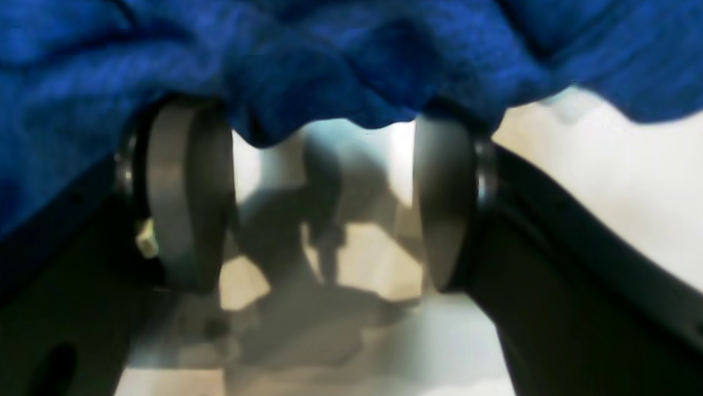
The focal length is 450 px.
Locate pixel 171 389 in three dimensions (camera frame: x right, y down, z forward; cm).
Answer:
(-5.3, 5.6, 13.2)

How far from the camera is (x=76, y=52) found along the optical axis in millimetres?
84

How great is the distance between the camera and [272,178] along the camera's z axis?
10.9 cm

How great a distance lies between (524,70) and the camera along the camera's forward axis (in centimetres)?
9.3

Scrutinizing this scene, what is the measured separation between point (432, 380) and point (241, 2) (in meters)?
0.117

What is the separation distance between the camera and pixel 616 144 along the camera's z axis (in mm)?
116

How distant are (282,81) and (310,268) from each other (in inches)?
2.09

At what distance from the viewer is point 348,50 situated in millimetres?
86

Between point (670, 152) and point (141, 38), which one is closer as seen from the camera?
point (141, 38)

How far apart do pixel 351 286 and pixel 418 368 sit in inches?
1.41

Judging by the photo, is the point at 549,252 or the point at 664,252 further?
the point at 664,252

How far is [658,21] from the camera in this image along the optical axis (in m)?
0.090

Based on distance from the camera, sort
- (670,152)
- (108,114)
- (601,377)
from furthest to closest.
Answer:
(670,152) > (108,114) > (601,377)

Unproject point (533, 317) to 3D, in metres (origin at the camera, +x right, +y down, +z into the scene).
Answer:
(0.029, 0.019, 0.075)

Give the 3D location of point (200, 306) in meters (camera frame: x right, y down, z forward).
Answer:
(-0.042, 0.029, 0.122)

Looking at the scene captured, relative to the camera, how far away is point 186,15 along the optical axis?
0.083 meters

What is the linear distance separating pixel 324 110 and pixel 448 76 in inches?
1.02

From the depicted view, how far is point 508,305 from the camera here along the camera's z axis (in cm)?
8.1

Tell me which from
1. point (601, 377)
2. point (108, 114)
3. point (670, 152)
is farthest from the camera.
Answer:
point (670, 152)

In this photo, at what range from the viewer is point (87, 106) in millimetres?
86

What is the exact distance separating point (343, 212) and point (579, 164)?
61 mm

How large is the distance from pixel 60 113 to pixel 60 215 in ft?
0.098

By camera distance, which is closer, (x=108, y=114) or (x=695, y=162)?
(x=108, y=114)
